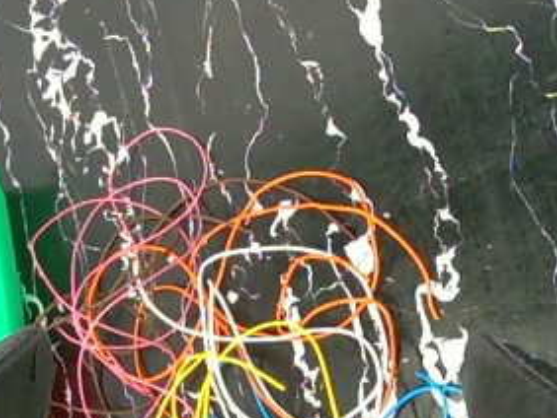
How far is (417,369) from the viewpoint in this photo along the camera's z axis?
0.339 m

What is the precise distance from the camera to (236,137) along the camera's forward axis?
1.340 feet

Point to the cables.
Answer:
(297, 359)

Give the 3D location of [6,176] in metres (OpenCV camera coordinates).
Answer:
(-0.186, -0.022, 0.527)

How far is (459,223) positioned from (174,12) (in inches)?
8.20

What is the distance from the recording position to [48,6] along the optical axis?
50.8 centimetres

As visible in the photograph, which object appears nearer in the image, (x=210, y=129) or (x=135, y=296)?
(x=210, y=129)

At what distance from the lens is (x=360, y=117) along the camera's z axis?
1.195 ft

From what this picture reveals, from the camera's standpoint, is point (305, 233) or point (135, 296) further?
point (135, 296)

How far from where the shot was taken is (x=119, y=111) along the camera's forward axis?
0.462 metres

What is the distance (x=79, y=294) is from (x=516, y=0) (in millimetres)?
302

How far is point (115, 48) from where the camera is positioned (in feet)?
1.534

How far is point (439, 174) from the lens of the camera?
339mm

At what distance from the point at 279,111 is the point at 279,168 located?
0.095ft

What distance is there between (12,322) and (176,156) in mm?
149

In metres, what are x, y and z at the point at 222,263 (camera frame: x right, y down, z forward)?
(-0.030, 0.029, 0.407)

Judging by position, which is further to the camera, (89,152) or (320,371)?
(89,152)

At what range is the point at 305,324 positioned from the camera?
14.81 inches
